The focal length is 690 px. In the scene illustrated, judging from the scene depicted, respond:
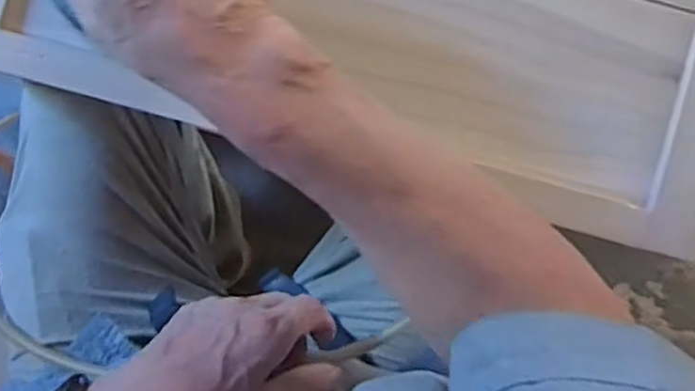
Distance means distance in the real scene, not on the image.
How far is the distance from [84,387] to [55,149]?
0.202 meters

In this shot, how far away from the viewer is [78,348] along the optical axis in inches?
19.64

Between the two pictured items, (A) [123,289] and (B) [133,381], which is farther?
(A) [123,289]

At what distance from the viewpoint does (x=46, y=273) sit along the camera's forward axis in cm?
50.0

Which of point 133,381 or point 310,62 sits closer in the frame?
point 310,62

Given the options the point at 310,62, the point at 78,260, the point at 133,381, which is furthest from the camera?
the point at 78,260

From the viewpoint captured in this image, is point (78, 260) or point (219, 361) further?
point (78, 260)

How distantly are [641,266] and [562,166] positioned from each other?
2.145 feet

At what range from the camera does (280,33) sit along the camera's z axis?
30.1 cm

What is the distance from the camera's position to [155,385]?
0.363 meters

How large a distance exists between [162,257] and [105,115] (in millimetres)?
121

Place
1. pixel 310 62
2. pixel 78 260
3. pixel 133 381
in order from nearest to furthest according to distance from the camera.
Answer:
pixel 310 62
pixel 133 381
pixel 78 260

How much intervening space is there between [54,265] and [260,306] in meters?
0.196

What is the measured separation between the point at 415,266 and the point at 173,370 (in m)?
0.145

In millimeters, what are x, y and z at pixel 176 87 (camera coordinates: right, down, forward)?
(-78, -48, 300)

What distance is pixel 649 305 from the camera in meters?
1.064

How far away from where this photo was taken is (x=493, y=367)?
30.4 cm

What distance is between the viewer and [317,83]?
11.88 inches

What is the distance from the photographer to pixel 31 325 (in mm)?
504

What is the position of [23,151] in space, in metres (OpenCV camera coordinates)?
(-0.255, -0.032, 0.501)

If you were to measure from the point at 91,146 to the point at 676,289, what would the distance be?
0.864 metres

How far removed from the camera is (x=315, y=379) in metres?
0.409

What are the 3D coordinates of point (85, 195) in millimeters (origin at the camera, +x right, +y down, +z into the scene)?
(-200, 1, 497)
